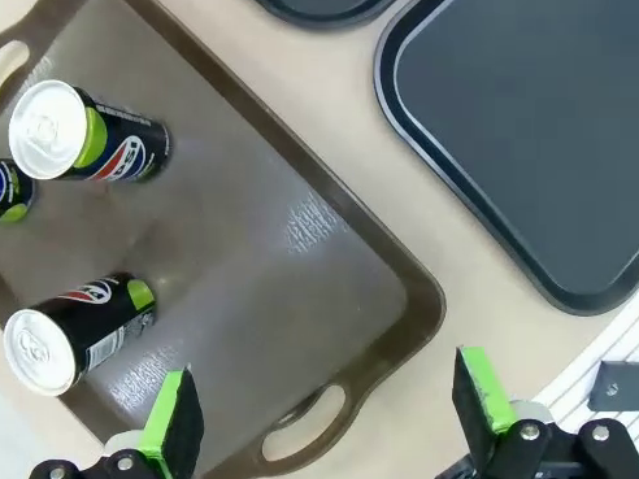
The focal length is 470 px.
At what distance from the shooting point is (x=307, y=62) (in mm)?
309

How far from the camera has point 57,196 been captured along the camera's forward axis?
33.4 cm

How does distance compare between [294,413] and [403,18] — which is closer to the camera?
[403,18]

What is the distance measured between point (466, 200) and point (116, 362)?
29.7cm

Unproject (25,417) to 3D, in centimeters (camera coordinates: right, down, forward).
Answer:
(-28.4, 17.7, 37.5)

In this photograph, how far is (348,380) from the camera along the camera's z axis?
32.7cm

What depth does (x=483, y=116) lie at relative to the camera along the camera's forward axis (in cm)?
30.4

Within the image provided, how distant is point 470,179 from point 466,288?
2.99 inches

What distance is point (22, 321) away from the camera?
0.222 m

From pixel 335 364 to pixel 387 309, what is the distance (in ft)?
0.182

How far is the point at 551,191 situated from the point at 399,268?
0.123m

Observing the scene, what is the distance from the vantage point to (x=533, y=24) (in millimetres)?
291

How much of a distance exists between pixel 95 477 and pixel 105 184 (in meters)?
0.280

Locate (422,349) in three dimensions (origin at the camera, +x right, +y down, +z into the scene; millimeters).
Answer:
(75, 79, 329)

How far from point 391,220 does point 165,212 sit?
0.528 feet

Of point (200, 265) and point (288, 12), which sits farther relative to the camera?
point (200, 265)

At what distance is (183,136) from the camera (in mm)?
320

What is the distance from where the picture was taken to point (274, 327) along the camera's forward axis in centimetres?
33.5

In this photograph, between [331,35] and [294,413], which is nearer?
[331,35]

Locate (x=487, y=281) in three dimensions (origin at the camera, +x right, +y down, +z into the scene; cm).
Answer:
(11.9, 3.0, 31.9)

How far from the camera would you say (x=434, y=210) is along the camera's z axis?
1.038ft
